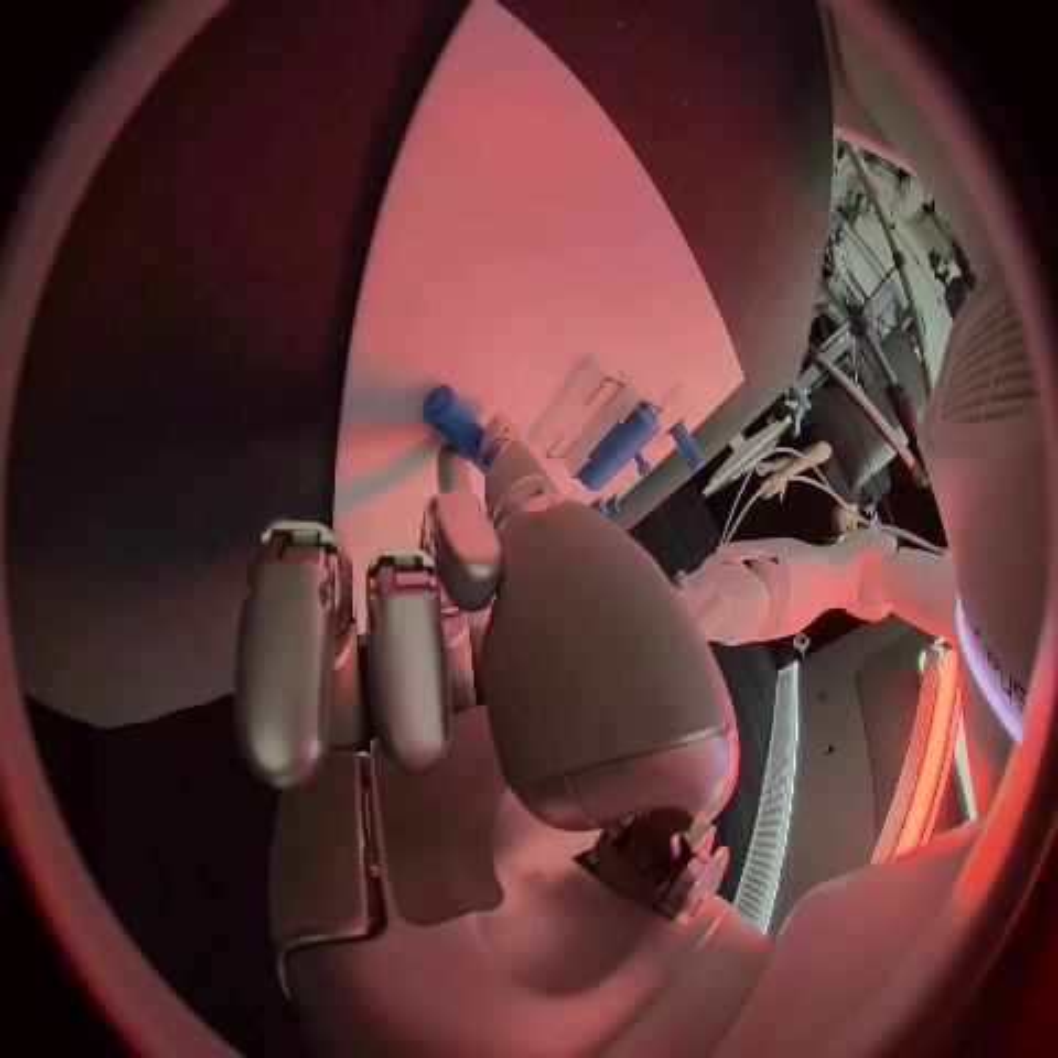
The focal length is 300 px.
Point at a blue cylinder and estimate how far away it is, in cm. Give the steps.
Position in the image: (627, 439)
Opposite edges: (583, 483), (653, 413)
Size in the image = √((653 − 583)² + (483 − 413)²) = 99 px
Actual size ≈ 6.0 cm
Distance from the camera = focal length × actual size / size in the image = 300 × 6.0 / 99 = 18.2 cm
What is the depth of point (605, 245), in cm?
9.0
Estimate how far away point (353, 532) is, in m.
0.155
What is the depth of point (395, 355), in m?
0.089
